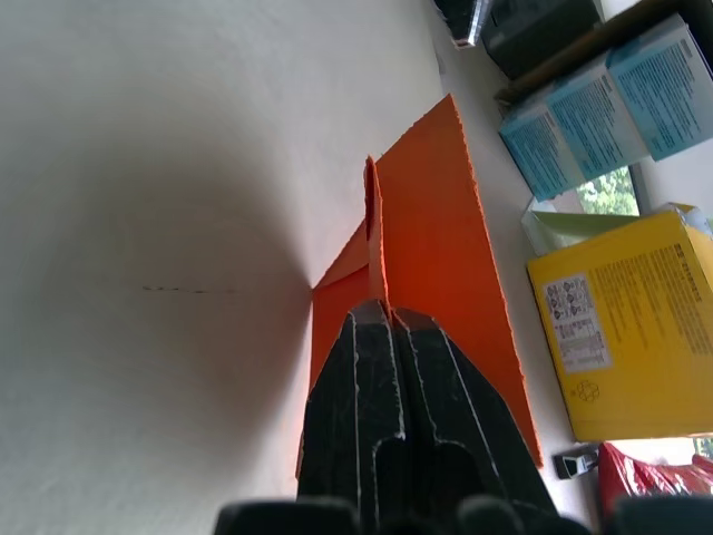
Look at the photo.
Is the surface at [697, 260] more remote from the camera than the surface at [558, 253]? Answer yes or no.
No

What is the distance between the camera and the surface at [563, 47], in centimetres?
47.6 centimeters

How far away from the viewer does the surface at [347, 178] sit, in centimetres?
21.7 centimeters

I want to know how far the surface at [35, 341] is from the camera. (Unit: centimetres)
9.7 centimeters

